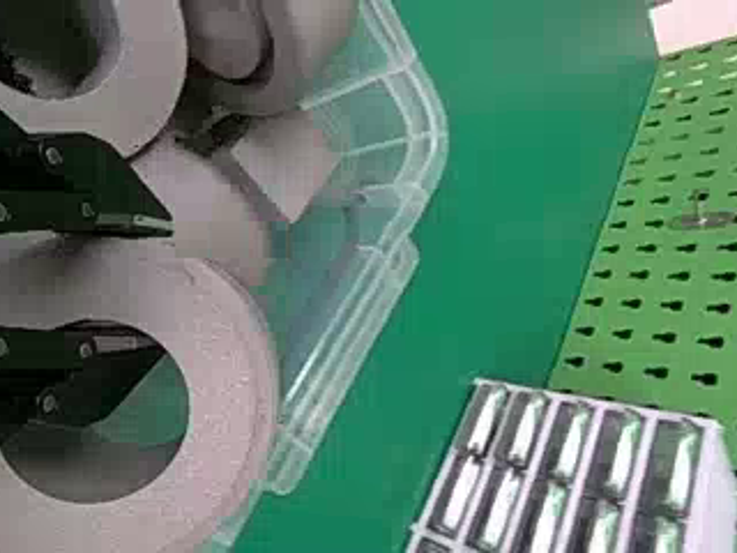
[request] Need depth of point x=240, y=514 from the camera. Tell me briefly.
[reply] Depth: 7.4 inches.
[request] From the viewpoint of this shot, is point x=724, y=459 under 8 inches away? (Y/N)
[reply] N
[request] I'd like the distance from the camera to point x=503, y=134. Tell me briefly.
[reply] Depth: 22.9 inches.
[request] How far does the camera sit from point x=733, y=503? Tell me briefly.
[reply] Point x=733, y=503 sits about 17.3 inches away.
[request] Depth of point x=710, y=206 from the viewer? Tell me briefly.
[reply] It's about 27.3 inches away.
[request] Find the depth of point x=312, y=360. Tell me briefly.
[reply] 8.4 inches or so.
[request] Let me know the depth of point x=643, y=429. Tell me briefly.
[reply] Its depth is about 16.1 inches.
